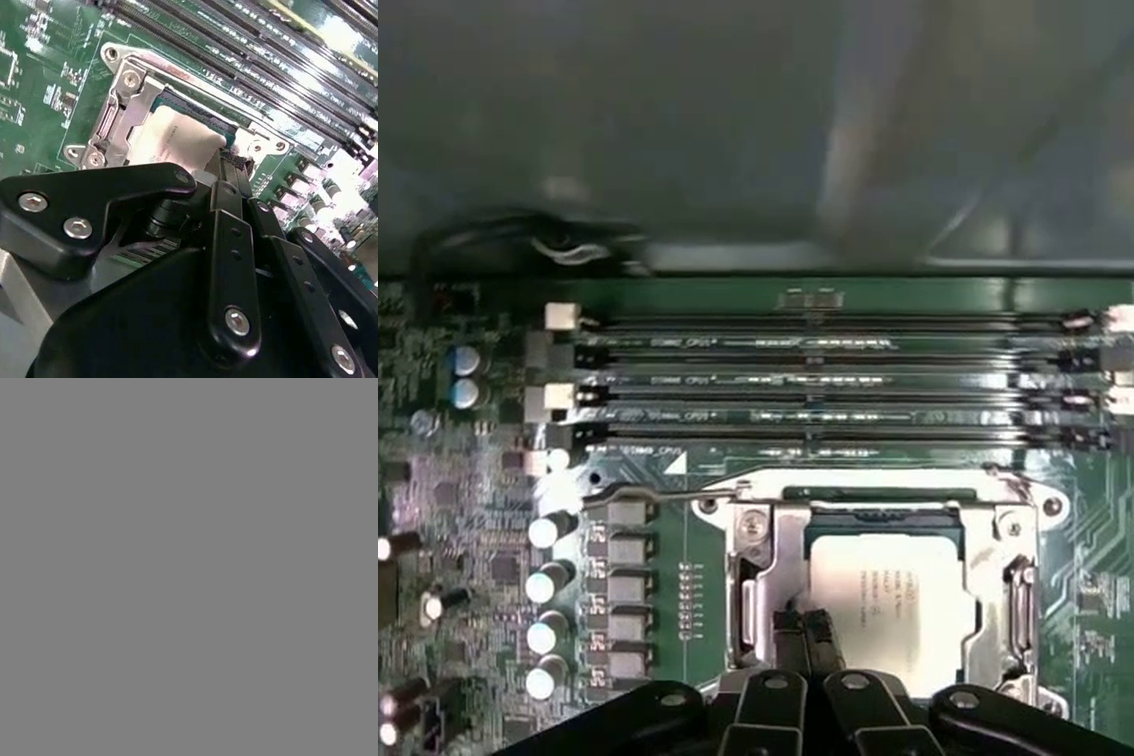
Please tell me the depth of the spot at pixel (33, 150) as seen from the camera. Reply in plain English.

Approximately 6.6 inches.

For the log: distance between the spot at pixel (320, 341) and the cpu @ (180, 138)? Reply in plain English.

Around 4.3 inches, point to point.

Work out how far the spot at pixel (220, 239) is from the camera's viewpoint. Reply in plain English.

It's about 3.4 inches away.

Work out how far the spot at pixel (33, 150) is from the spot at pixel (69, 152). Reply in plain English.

Estimated: 0.7 inches.

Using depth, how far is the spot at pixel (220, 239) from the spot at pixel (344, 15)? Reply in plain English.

Roughly 4.4 inches.

